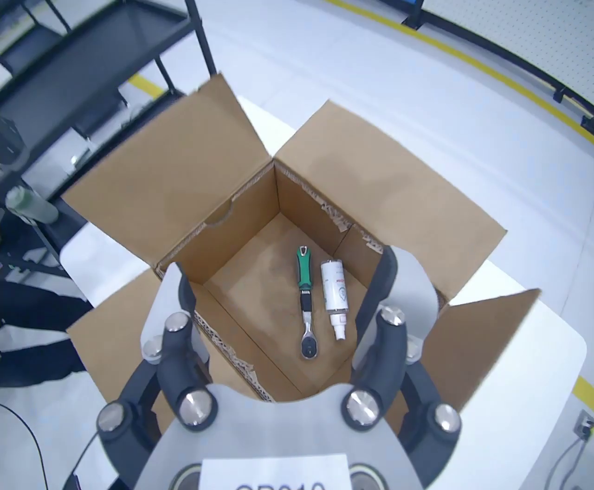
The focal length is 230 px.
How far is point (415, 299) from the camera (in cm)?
8.0
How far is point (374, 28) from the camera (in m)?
1.594
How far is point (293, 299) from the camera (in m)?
0.418
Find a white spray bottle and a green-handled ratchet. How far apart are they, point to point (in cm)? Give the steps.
White spray bottle: at (334, 292), depth ≈ 38.6 cm
Green-handled ratchet: at (305, 301), depth ≈ 39.9 cm
Gap across the image ≈ 5.4 cm
Depth gap = 39.9 - 38.6 = 1.3 cm
Total distance = sqrt(gap across the image^2 + depth gap^2) = sqrt(5.4^2 + 1.3^2) = 5.6 cm
